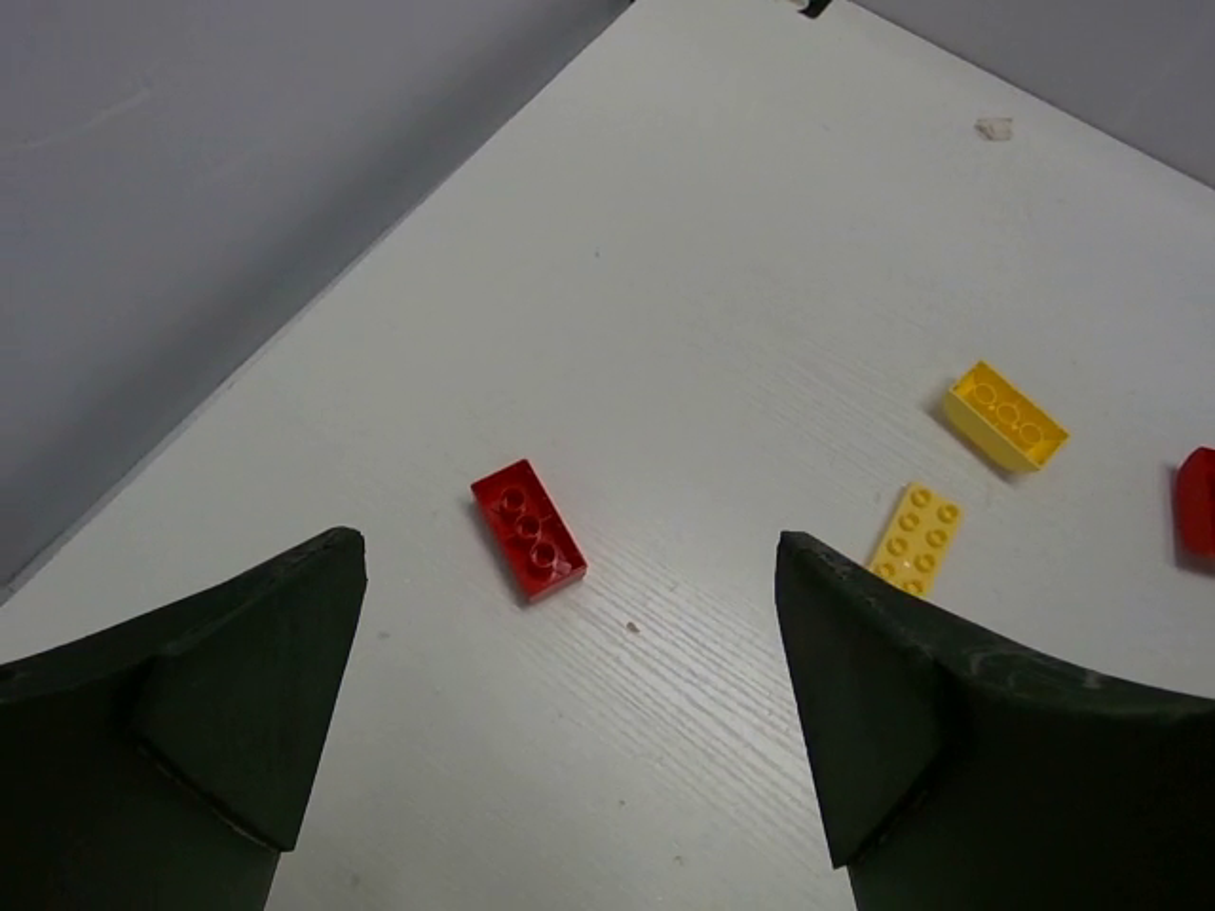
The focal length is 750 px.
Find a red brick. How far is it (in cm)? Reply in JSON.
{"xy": [528, 532], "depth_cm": 36.8}
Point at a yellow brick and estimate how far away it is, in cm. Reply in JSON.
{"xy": [1009, 414], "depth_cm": 41.4}
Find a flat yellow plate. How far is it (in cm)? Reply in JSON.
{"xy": [915, 539], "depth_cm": 38.9}
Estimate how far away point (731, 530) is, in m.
0.393
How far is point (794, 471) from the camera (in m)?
0.409
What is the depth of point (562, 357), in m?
0.427
